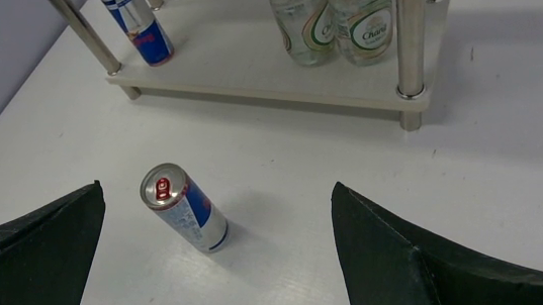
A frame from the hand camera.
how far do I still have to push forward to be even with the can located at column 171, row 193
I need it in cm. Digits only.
13.3
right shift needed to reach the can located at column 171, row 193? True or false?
false
